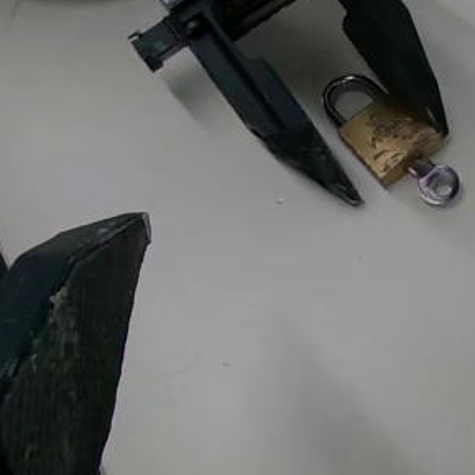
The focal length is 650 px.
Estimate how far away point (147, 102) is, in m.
0.23
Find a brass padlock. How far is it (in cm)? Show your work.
Position in the image: (387, 138)
Endpoints: (366, 167), (414, 118)
Apparent size = sqrt((414 - 366)^2 + (167 - 118)^2) = 69 px
True size ≈ 2.2 cm
Distance from the camera = focal length * true size / apparent size = 650 * 2.2 / 69 = 20.7 cm
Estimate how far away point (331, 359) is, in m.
0.18
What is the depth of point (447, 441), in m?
0.16
